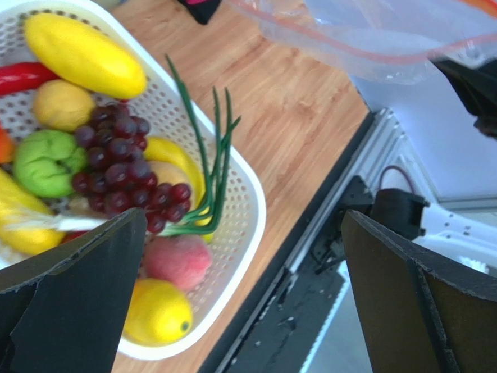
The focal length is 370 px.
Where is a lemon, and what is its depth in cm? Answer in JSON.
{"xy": [158, 321], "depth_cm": 32.4}
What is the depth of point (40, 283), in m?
0.076
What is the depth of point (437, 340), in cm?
7.7
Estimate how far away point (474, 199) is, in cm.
84.9
